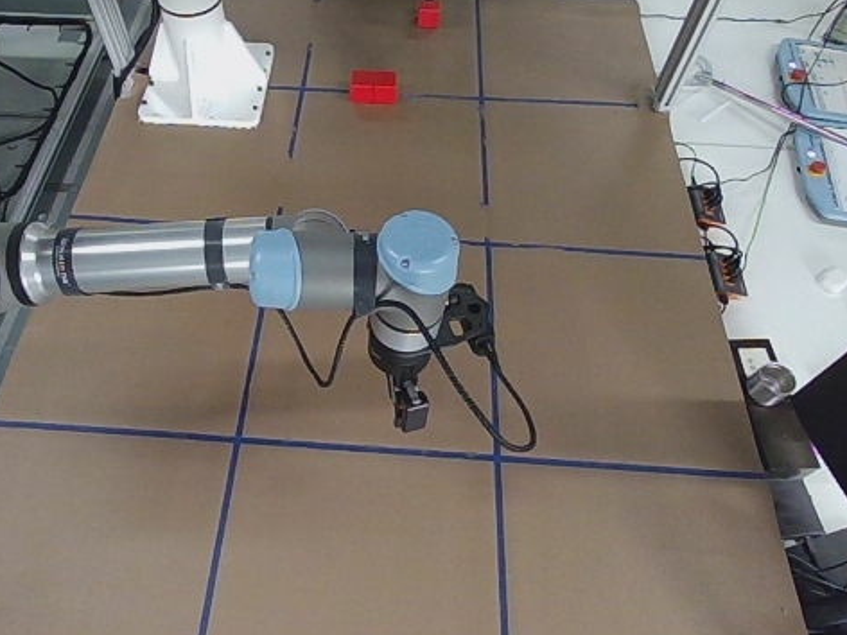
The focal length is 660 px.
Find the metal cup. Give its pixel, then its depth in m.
(770, 382), 1.089 m
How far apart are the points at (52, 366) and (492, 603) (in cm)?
76.9
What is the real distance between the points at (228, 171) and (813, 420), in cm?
108.9
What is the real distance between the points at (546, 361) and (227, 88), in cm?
86.7
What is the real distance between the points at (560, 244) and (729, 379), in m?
0.355
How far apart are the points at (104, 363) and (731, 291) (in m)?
1.157
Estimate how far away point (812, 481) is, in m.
1.077
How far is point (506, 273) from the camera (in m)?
1.198
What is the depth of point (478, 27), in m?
1.617
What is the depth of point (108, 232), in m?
0.737
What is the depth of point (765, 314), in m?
1.268
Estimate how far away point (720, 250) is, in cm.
130.9
